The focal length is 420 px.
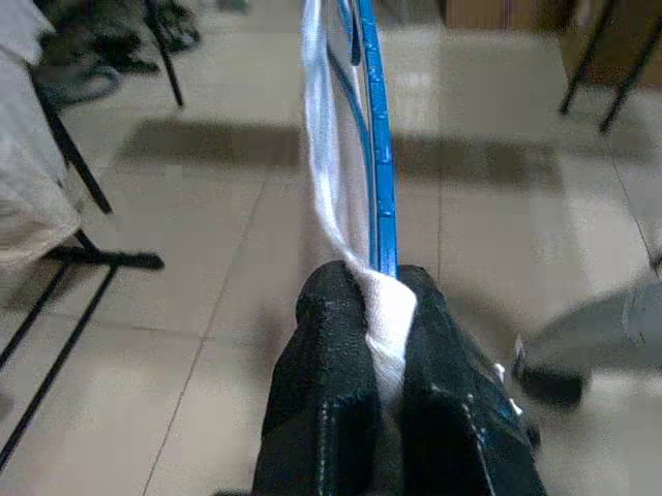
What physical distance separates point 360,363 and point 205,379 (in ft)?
3.033

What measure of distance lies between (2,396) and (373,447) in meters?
1.121

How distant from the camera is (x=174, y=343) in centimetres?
95.1

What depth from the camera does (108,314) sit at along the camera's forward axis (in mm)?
995

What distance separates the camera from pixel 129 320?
985 mm

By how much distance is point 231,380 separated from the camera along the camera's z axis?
2.959ft

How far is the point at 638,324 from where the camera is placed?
1.438 ft

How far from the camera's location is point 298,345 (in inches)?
2.62

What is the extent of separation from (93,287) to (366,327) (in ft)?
3.733

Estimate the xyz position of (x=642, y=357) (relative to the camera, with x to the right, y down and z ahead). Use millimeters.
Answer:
(327, 111, 442)

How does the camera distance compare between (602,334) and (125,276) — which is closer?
(602,334)

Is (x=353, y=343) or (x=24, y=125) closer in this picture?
(x=353, y=343)

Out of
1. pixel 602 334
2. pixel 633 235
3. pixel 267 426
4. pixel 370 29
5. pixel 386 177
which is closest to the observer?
pixel 267 426

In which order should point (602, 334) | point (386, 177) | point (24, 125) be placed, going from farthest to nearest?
point (24, 125) > point (602, 334) > point (386, 177)

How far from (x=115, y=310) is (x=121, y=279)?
89 millimetres

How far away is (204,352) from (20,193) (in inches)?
18.50

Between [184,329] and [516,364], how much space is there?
0.709 m

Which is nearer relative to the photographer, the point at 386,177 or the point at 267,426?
the point at 267,426

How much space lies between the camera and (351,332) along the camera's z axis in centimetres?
6.5

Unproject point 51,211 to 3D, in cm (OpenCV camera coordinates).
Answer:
(-54.8, -7.9, 80.5)

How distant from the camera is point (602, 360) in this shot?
1.638 ft

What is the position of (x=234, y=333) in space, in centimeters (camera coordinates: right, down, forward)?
(-23.1, 18.8, 96.8)

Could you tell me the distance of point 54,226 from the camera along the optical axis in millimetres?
822
